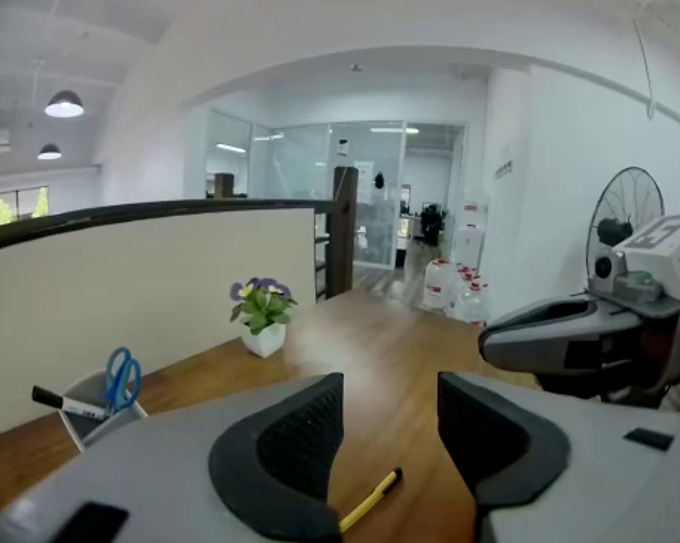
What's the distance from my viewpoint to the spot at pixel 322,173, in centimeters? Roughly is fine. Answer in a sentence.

Along the camera's viewing axis, the spot at pixel 322,173 is 356 cm out.

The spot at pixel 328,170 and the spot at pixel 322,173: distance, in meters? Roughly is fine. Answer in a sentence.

Taking depth into account, the spot at pixel 328,170 and the spot at pixel 322,173 are 0.12 m apart.

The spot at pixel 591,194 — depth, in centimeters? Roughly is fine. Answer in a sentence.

The spot at pixel 591,194 sits 81 cm from the camera.

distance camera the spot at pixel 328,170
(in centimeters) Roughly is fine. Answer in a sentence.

From where the picture was taken, the spot at pixel 328,170 is about 351 cm away.

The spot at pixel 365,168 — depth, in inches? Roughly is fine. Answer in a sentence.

In camera coordinates, the spot at pixel 365,168 has a depth of 132 in.

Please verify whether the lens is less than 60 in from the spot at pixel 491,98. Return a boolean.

false

